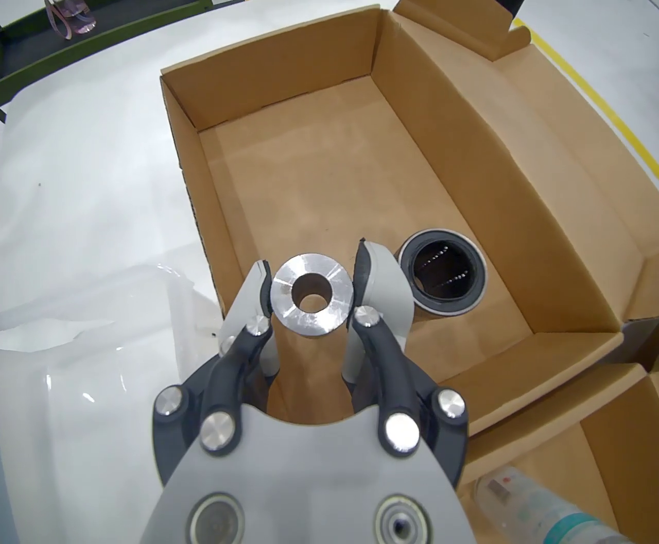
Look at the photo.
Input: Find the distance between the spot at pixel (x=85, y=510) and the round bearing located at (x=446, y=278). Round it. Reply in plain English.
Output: ~0.32 m
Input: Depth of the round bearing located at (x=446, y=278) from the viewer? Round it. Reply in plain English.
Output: The round bearing located at (x=446, y=278) sits about 0.15 m away.
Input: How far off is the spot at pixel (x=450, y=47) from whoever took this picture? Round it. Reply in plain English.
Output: It's roughly 0.23 m from the lens.
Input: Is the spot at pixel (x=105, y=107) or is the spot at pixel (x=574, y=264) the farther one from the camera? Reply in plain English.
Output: The more distant is the spot at pixel (x=105, y=107).
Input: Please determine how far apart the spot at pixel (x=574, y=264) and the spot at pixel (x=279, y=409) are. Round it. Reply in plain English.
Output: I get 0.22 m.
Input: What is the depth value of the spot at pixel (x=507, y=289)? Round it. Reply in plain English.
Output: I'd estimate 0.19 m.
